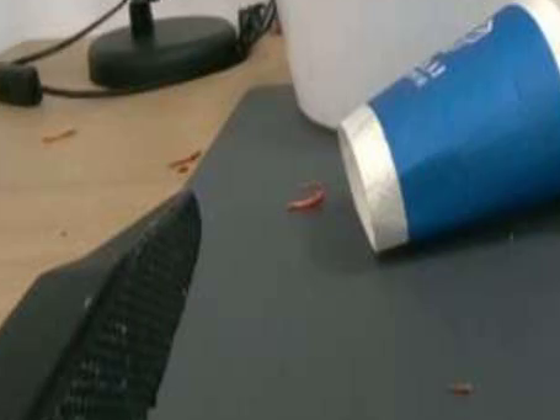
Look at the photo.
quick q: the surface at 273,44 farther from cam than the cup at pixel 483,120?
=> yes
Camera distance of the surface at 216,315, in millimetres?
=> The camera is 268 mm from the surface at 216,315.
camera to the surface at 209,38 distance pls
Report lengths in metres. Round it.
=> Around 0.60 m.
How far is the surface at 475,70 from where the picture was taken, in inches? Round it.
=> It's 10 in away.
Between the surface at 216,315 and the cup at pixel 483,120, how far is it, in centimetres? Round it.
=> They're about 13 cm apart.
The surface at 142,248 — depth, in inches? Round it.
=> It's about 4 in away.
